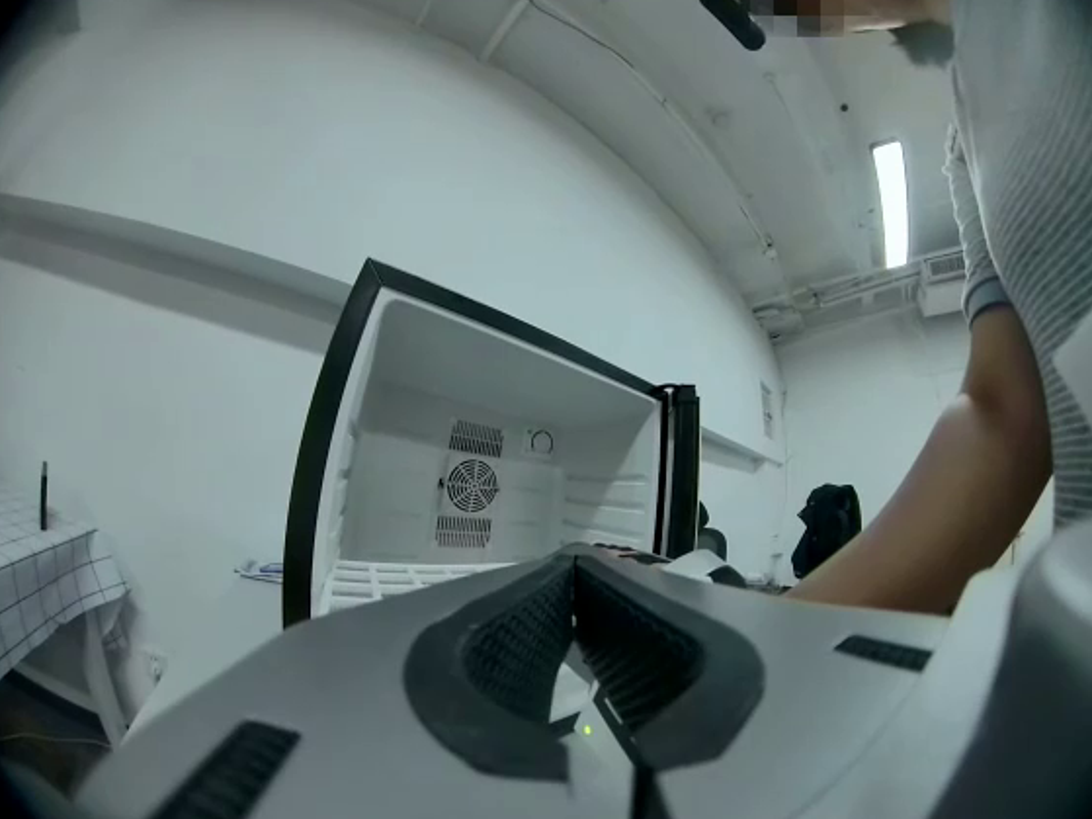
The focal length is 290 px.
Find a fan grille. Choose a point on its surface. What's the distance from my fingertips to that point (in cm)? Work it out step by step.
Where the fingertips would meet: at (586, 547), depth ≈ 11.0 cm
Fan grille: at (473, 483), depth ≈ 44.7 cm
Ahead = object depth - fingertip depth = 44.7 - 11.0 = 33.7 cm
Right of the fingertips ≈ -15.4 cm
Down from the fingertips ≈ 6.0 cm
Straight-line distance = sqrt(ahead^2 + right^2 + down^2) = sqrt(33.7^2 + (-15.4)^2 + 6.0^2) = 37.5 cm
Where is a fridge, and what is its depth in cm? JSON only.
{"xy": [469, 440], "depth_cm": 45.6}
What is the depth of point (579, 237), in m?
1.231
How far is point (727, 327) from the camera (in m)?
2.253
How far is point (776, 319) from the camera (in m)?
2.960
